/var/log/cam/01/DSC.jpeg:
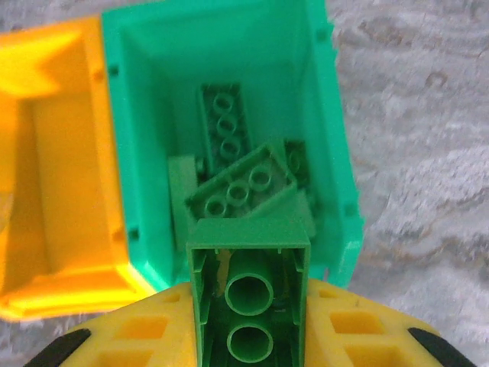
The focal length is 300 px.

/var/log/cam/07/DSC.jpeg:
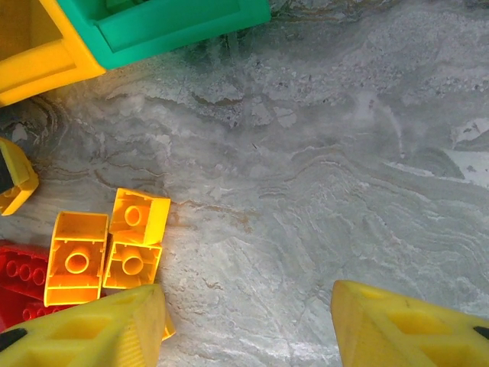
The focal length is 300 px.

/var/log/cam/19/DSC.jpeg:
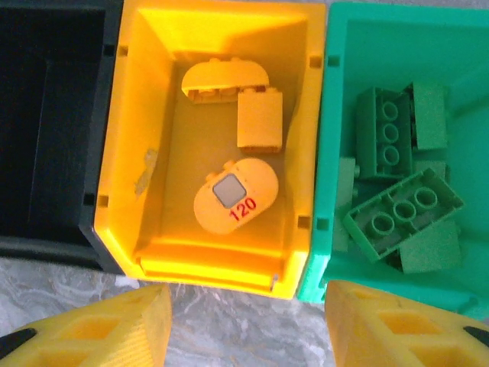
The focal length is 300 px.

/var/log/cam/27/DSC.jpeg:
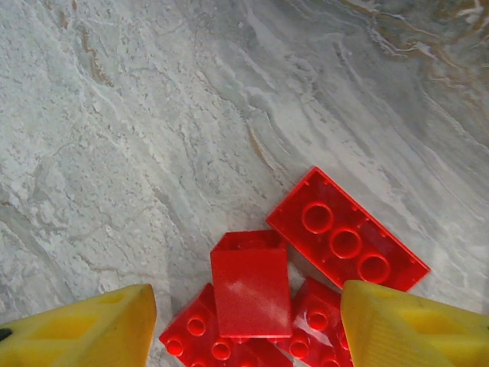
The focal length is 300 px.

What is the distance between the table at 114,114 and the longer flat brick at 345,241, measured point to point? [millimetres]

131 mm

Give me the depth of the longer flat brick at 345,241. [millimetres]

128 mm

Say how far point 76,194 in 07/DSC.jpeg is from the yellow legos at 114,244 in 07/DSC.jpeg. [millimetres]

87 mm

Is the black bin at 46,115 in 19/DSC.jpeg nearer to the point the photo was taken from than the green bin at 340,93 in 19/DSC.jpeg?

Nope

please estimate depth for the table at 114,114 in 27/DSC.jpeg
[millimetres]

157 mm

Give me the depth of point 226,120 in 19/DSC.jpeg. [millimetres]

244 mm

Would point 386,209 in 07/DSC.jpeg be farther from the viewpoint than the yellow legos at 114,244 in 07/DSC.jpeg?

Nope

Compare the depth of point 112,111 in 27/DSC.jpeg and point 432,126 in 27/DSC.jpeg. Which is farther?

Point 112,111 in 27/DSC.jpeg

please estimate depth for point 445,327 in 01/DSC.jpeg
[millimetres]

215 mm

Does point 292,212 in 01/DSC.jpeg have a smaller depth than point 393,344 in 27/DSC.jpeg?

Nope

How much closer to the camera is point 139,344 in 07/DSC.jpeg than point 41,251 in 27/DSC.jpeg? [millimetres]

100 mm

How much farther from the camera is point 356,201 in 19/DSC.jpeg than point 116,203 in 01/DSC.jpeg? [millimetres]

57 mm

